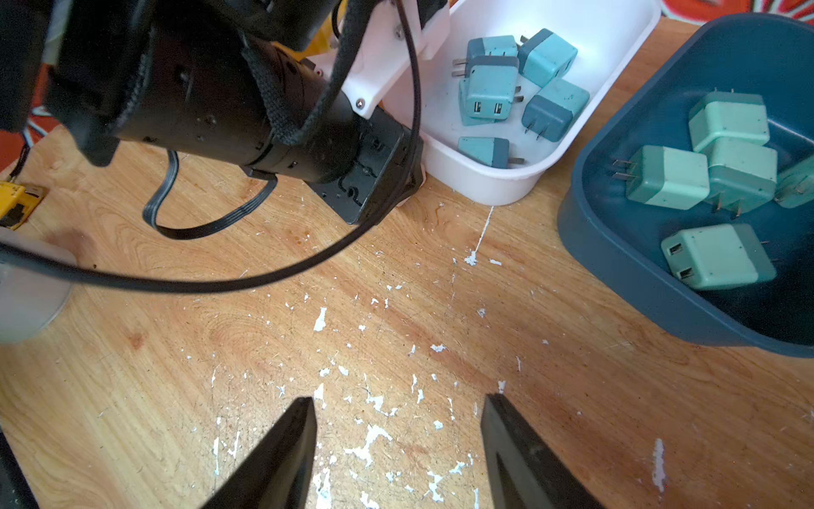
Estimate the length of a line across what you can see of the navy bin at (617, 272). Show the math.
Real size: about 21.5 cm
Edge pixels: (685, 43), (685, 340)
Size in pixels = 340 - 43 = 297 px
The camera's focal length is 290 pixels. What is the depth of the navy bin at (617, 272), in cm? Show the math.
Distance = focal length * real size / size in pixels = 290 * 21.5 / 297 = 21.0 cm
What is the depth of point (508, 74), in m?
0.252
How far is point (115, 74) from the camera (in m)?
0.087
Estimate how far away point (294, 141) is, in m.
0.127
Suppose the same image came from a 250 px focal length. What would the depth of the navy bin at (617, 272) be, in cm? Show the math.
Distance = focal length * real size / size in pixels = 250 * 21.5 / 297 = 18.1 cm
